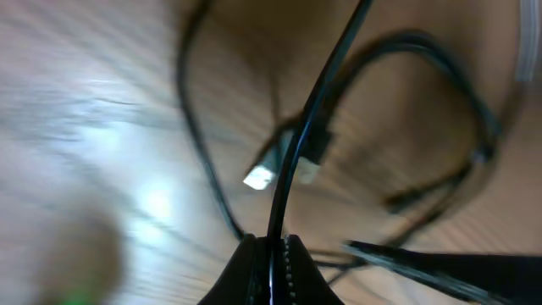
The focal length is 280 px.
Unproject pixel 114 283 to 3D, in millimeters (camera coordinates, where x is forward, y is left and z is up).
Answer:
(168, 98, -81)

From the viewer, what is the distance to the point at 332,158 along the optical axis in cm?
17.5

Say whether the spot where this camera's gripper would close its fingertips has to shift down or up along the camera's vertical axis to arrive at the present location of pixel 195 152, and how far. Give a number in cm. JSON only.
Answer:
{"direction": "up", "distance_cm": 3.4}

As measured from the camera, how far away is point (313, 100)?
151 mm

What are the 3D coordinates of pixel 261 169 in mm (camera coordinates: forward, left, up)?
(163, 7, -10)

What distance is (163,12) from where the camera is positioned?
0.12 m

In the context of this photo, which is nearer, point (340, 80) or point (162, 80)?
point (162, 80)

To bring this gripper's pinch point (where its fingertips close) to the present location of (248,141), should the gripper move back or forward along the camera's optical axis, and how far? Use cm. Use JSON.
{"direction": "forward", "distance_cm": 5.8}

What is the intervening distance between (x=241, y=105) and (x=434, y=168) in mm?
156

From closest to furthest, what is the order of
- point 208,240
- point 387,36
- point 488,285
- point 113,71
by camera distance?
1. point 488,285
2. point 113,71
3. point 387,36
4. point 208,240

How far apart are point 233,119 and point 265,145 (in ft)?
0.08

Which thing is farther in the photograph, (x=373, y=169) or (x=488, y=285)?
(x=373, y=169)

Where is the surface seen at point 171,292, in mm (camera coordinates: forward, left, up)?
(185, 69, -95)

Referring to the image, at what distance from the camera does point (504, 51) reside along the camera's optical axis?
0.18 m

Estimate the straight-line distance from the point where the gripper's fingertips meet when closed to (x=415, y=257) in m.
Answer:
0.06

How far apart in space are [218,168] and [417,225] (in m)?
0.18

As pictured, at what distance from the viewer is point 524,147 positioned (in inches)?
8.95

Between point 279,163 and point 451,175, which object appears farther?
point 451,175

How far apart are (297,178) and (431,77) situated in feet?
0.34

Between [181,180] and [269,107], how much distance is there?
6.3 cm

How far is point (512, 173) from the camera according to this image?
0.24m

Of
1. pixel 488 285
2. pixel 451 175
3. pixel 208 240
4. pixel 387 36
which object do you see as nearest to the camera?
pixel 488 285

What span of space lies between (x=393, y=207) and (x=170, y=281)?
0.555 ft

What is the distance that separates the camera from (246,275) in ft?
0.21

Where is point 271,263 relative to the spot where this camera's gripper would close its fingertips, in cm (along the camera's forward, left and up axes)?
(-1.0, 0.0, -0.1)

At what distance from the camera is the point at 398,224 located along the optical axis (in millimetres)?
223

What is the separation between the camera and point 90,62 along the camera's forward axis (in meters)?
0.12
